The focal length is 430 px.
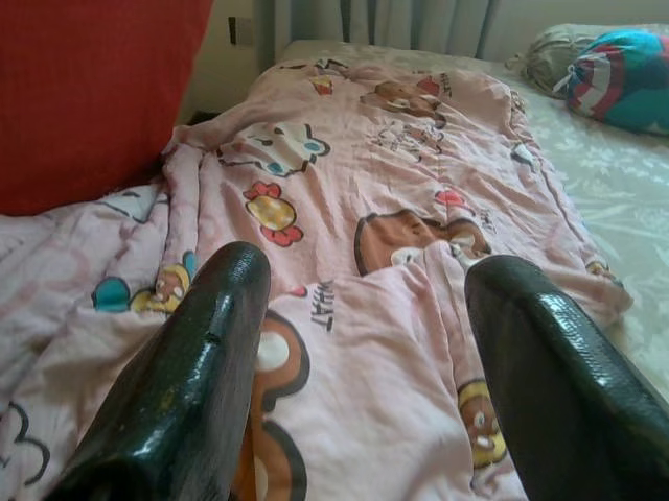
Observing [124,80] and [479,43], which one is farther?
[479,43]

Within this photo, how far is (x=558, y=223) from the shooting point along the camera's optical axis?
64.1cm

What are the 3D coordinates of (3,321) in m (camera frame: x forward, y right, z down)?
(0.322, -0.255, 0.053)

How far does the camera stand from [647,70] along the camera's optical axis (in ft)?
3.013

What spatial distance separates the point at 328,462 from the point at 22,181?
1.350 ft

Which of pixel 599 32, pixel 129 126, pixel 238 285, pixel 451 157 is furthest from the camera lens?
pixel 599 32

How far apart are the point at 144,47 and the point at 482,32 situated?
1.189 m

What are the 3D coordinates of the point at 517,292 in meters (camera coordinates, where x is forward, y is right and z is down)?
(0.079, 0.035, 0.008)

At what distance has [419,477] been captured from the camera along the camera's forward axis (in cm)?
30.7

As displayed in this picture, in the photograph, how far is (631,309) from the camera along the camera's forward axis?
546 millimetres

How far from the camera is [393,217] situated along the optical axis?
0.612 meters

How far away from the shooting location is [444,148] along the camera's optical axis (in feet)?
2.628

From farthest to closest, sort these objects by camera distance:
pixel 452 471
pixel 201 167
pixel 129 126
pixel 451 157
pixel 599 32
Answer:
pixel 599 32 > pixel 451 157 > pixel 201 167 > pixel 129 126 > pixel 452 471

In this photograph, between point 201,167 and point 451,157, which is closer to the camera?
point 201,167

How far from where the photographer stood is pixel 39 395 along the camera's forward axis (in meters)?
0.310

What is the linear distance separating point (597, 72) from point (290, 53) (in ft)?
2.639

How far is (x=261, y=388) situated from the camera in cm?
31.9

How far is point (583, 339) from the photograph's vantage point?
0.210 ft

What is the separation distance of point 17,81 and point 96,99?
0.110 m

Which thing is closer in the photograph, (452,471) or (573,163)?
(452,471)

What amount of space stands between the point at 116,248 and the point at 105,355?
12.2 cm

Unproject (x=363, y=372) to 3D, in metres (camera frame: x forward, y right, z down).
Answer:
(0.361, 0.025, 0.102)

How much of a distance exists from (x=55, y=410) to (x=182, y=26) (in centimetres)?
48.1
